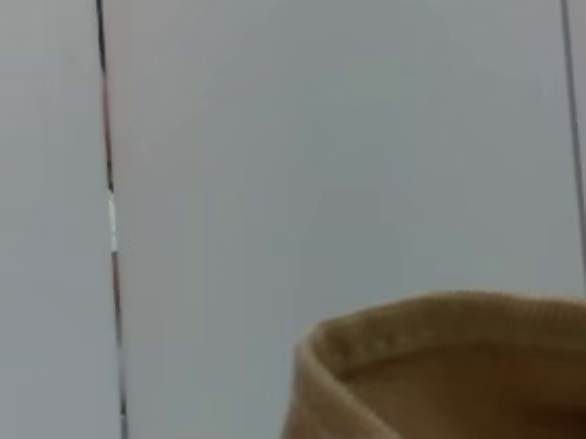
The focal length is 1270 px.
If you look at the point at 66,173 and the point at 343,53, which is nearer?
the point at 343,53

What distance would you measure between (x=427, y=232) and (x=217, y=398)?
21.0 centimetres

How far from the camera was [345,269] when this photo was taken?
710 mm

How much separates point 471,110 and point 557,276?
101mm

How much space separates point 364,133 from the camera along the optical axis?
0.706m

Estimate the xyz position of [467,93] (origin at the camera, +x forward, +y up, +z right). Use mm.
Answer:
(650, 65, 89)

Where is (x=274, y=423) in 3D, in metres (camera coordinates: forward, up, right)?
(0.753, -0.121, -0.011)

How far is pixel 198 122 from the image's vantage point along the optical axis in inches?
32.53

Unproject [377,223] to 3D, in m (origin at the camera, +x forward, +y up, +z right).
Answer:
(0.692, -0.002, 0.046)

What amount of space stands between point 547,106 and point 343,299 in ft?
0.553

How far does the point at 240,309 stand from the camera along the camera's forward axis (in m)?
0.784

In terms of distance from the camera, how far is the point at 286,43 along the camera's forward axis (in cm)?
76.4

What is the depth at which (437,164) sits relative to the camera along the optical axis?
66.1 cm

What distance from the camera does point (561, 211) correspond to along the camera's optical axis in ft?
1.974

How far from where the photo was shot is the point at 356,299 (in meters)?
0.702

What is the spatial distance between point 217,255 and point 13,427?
0.576 feet

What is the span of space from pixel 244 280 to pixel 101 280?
0.463 ft

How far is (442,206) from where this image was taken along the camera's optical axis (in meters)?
0.656

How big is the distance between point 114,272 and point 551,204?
0.372m

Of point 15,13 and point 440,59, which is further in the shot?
point 15,13

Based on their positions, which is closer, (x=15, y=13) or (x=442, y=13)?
(x=442, y=13)
